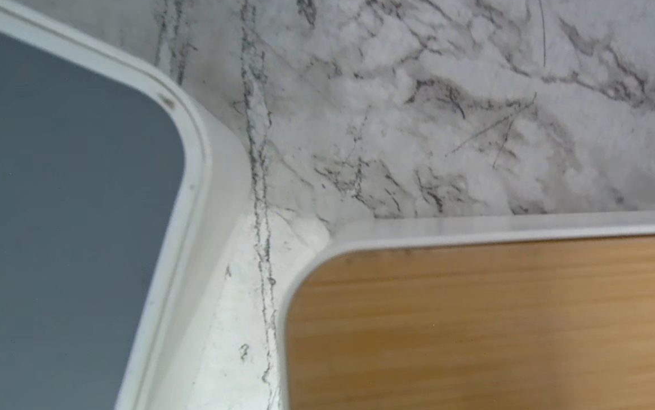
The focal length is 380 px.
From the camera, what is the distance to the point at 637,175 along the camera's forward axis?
15.6 cm

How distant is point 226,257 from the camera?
155mm

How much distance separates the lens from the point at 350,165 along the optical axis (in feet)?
0.509

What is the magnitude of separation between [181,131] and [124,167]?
0.014 metres

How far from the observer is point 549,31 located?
0.510ft

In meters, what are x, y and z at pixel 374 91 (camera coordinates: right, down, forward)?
(0.020, -0.041, 0.155)

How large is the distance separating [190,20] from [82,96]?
0.221 feet

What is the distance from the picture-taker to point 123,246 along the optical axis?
0.098 meters

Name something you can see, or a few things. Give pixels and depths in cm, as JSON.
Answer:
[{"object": "grey-lidded box", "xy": [17, 271], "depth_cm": 9.7}]

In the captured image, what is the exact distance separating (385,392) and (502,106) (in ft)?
0.446

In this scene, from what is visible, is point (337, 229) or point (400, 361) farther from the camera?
point (337, 229)

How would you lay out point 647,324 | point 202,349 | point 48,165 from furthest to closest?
point 202,349, point 48,165, point 647,324

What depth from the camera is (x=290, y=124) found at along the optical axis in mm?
154

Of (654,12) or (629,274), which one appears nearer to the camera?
(629,274)

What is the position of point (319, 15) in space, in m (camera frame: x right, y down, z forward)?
(-0.001, -0.063, 0.153)

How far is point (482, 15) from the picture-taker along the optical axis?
155 mm

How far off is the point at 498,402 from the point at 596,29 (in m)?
0.170

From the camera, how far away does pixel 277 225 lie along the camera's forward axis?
0.155 m
